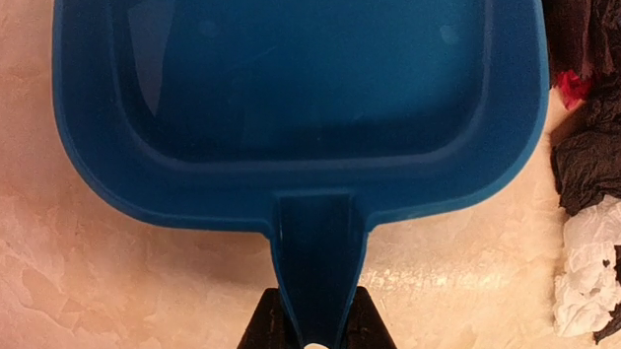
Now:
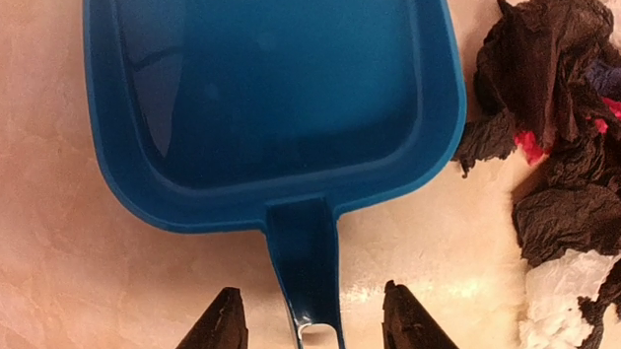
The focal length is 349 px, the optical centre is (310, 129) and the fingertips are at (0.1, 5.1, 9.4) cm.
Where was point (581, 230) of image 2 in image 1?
[618, 176]
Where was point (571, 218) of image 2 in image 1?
[608, 162]
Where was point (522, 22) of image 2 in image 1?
out of view
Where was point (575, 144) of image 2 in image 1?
[611, 82]
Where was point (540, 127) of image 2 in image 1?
[578, 62]
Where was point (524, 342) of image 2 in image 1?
[560, 300]
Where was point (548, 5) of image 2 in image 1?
out of view
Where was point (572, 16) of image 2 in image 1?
out of view
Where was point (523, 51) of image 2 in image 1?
out of view
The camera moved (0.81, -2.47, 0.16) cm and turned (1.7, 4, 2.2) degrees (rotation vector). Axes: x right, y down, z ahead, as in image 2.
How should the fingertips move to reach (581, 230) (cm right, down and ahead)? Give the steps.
Match in image 1: (618, 176)
Lens distortion: too large to triangulate
Estimated depth ≈ 11.3 cm
Right of the camera ≈ 11.6 cm
Down from the camera ≈ 4.3 cm
From the fingertips = (right, down, depth) − fingertips = (11.6, 4.3, 11.3) − (0.1, 5.1, 9.4) = (11.5, -0.8, 1.9) cm
Would closing now pinch that exact spot? no
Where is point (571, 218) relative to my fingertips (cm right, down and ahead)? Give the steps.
Match in image 1: (608, 162)
Lens distortion: too large to triangulate
Estimated depth ≈ 11.4 cm
Right of the camera ≈ 10.9 cm
Down from the camera ≈ 3.7 cm
From the fingertips = (right, down, depth) − fingertips = (10.9, 3.7, 11.4) − (0.1, 5.1, 9.4) = (10.8, -1.4, 2.0) cm
Would closing now pinch that exact spot? no
